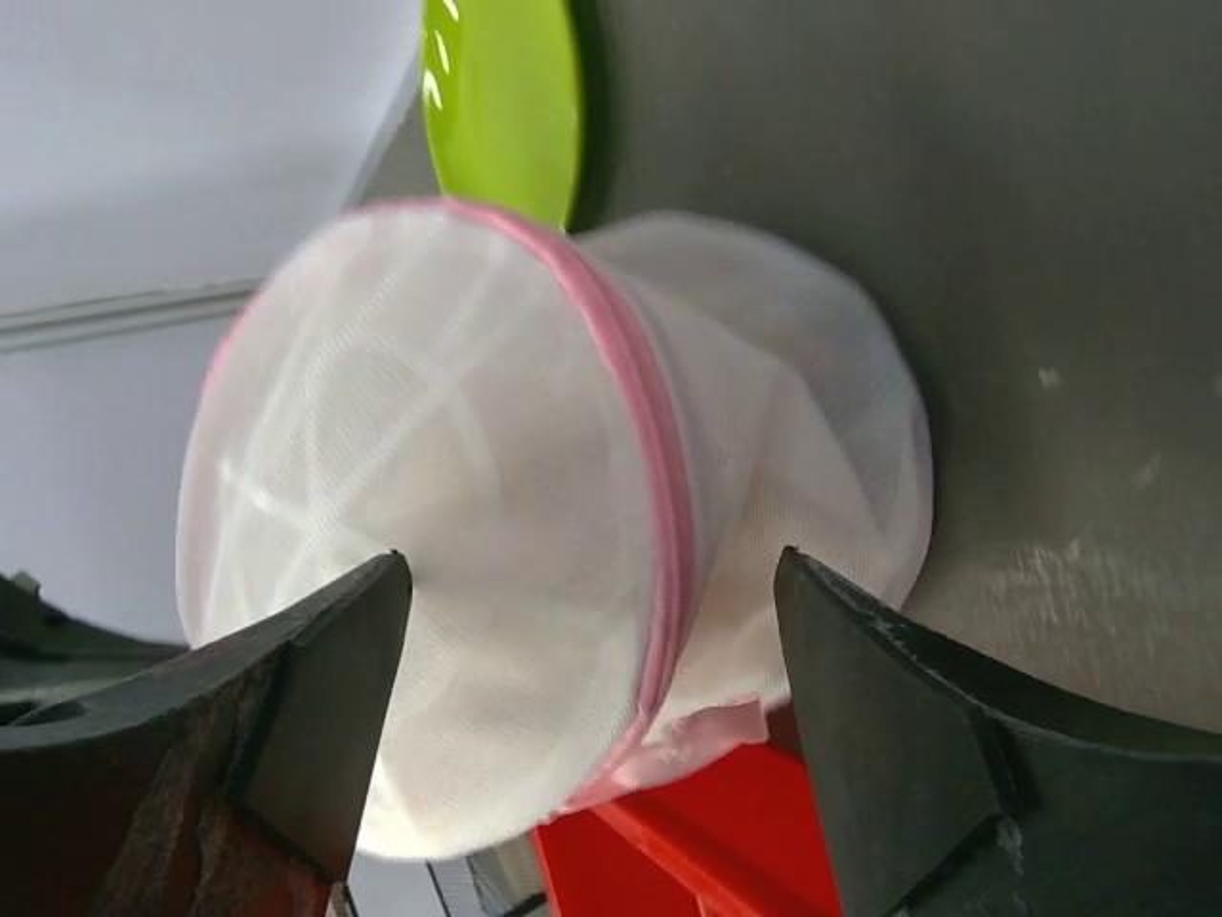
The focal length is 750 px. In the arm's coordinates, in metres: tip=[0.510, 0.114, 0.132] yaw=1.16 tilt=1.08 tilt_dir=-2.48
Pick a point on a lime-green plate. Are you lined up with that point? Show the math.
Lime-green plate: pixel (503, 62)
Where the gripper would land if lowered straight down: (592, 566)
Gap right in the picture ≈ -0.226 m
Gap up in the picture ≈ 0.103 m
Picture right, in the arm's axes = (cos(yaw), sin(yaw)) = (cos(1.16), sin(1.16)) = (0.399, 0.917)
Picture up, in the arm's axes = (-sin(yaw), cos(yaw)) = (-0.917, 0.399)
Move = gap right × picture right + gap up × picture up = -0.226 × (0.399, 0.917) + 0.103 × (-0.917, 0.399) = (-0.185, -0.166) m
New position = tip + move = (0.510, 0.114) + (-0.185, -0.166) = (0.325, -0.052) m
Distance to move = √((-0.185)² + (-0.166)²) = 0.249 m
Lined up (within 0.02 m)? 0.249 ≥ 0.02, so no
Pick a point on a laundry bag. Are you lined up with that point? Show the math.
Laundry bag: pixel (592, 428)
Where the gripper would land if lowered straight down: (592, 566)
Gap right in the picture ≈ -0.005 m
Gap up in the picture ≈ 0.027 m
Picture right, in the arm's axes = (cos(yaw), sin(yaw)) = (cos(1.16), sin(1.16)) = (0.399, 0.917)
Picture up, in the arm's axes = (-sin(yaw), cos(yaw)) = (-0.917, 0.399)
Move = gap right × picture right + gap up × picture up = -0.005 × (0.399, 0.917) + 0.027 × (-0.917, 0.399) = (-0.027, 0.006) m
New position = tip + move = (0.510, 0.114) + (-0.027, 0.006) = (0.483, 0.120) m
Distance to move = √((-0.027)² + 0.006²) = 0.028 m
Lined up (within 0.02 m)? 0.028 ≥ 0.02, so no
